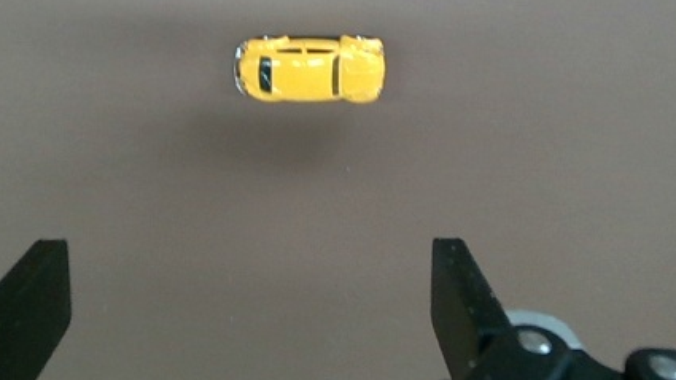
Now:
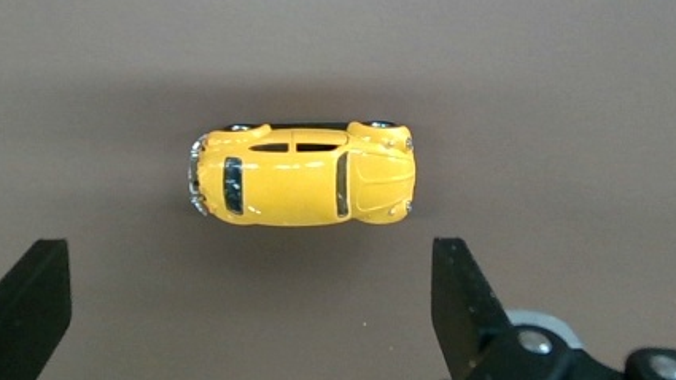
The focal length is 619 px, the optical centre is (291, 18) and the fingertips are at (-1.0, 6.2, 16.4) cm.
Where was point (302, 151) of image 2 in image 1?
[310, 53]
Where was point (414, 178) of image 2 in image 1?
[384, 73]
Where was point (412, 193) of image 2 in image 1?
[382, 83]
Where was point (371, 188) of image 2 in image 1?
[354, 78]
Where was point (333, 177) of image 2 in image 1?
[329, 70]
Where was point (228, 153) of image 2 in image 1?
[261, 54]
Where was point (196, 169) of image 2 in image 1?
[239, 65]
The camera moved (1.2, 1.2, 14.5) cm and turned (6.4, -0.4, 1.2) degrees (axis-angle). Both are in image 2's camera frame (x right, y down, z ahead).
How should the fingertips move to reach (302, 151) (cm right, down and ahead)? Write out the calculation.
In image 1: (310, 53)
Lens distortion: small
Without the rotation = (310, 53) rotated by (-6.4, 0.4, -1.2) degrees = (316, 123)
Shift in y = 123 - 151 = -28 px
Pixels from centre = 123 - 18 = 105 px
Depth = (focal length · move down - pixels from centre · move ahead) / shift = (619 · 1.2 - 105 · 14.5) / (-28) = (742.8 - 1522.5) / (-28) = -779.7 / (-28) = 27.8 cm
Right of the camera = (x - centre x) · depth / focal length = (302 - 291) · 27.8 / 619 = 0.5 cm
Down from the camera = (y - centre y) · depth / focal length = (151 - 18) · 27.8 / 619 = 6.0 cm
Offset = (right, down, depth) - fingertips = (0.5, 6.0, 27.8) - (-1.0, 6.2, 16.4) = (1.5, -0.2, 11.4) cm
If I closed now, would that point be between the fingertips? no
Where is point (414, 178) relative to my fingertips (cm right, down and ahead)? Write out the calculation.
In image 1: (384, 73)
Lens distortion: small
Without the rotation = (384, 73) rotated by (-6.4, 0.4, -1.2) degrees = (392, 142)
Shift in y = 142 - 178 = -36 px
Pixels from centre = 142 - 18 = 124 px
Depth = (focal length · move down - pixels from centre · move ahead) / shift = (619 · 1.2 - 124 · 14.5) / (-36) = (742.8 - 1798) / (-36) = -1055.2 / (-36) = 29.3 cm
Right of the camera = (x - centre x) · depth / focal length = (414 - 291) · 29.3 / 619 = 5.8 cm
Down from the camera = (y - centre y) · depth / focal length = (178 - 18) · 29.3 / 619 = 7.6 cm
Offset = (right, down, depth) - fingertips = (5.8, 7.6, 29.3) - (-1.0, 6.2, 16.4) = (6.8, 1.4, 12.9) cm
If I closed now, would that point be between the fingertips? no
